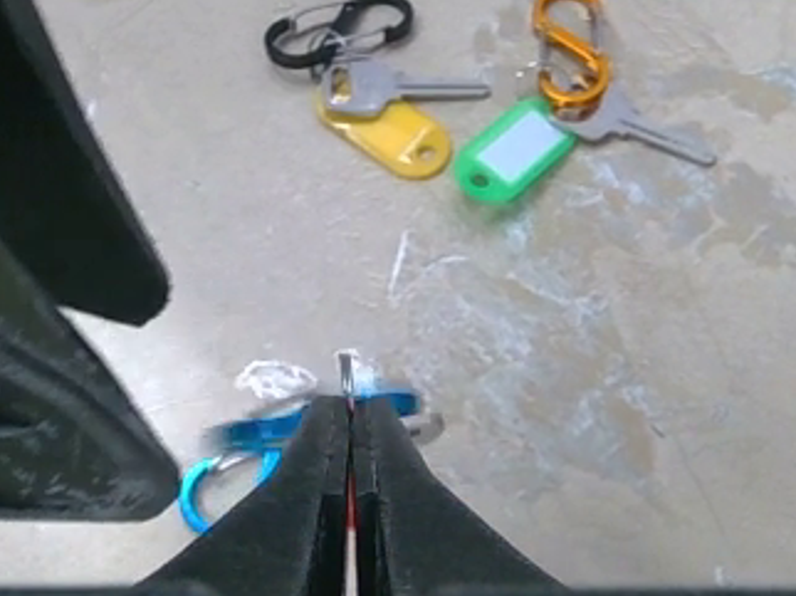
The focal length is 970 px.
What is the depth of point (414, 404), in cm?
27.3
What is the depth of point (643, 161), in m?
0.300
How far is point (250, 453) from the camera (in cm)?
26.9
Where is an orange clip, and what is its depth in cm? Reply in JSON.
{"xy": [569, 102], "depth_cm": 30.2}
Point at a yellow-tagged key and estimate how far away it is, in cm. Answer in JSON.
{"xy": [404, 139], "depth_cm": 30.4}
